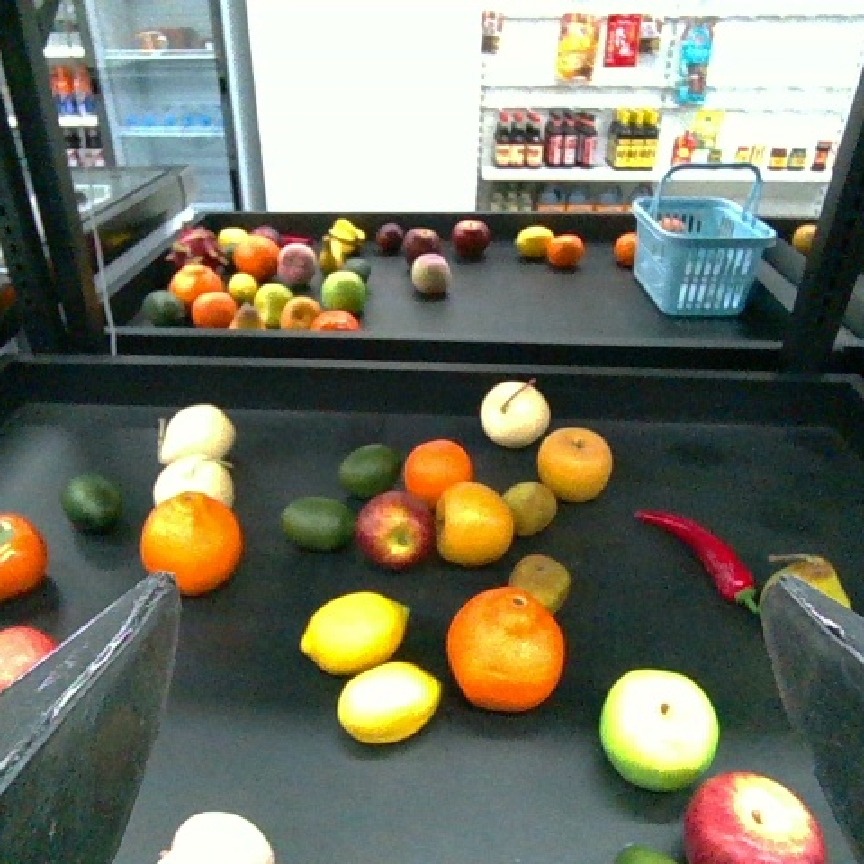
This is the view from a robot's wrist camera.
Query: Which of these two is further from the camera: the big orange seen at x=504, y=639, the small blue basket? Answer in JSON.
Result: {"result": "small blue basket"}
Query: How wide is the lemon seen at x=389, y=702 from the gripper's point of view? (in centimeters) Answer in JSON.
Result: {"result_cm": 8.0}
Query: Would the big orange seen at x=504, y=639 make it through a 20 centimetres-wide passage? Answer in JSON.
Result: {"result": true}
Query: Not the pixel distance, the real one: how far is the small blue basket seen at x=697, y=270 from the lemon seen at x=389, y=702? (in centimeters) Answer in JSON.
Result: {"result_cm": 129.3}
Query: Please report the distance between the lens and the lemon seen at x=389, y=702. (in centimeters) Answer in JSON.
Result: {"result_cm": 56.9}
